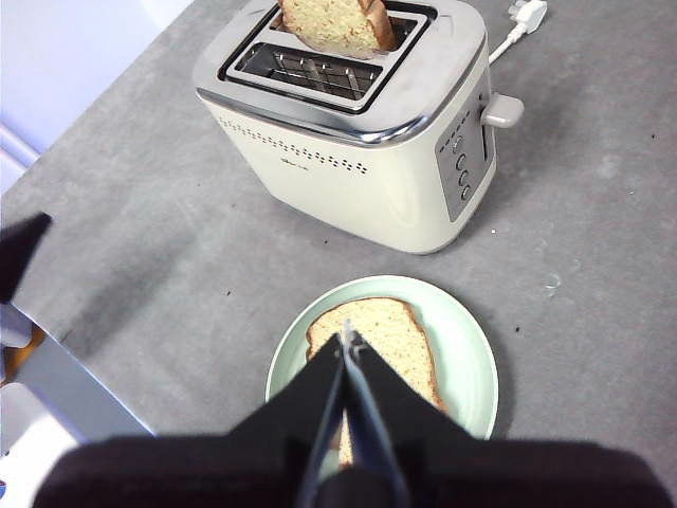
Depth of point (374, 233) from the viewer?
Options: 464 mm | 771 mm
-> 464 mm
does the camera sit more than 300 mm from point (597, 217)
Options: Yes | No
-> Yes
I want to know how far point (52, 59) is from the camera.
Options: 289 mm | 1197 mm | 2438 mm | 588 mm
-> 1197 mm
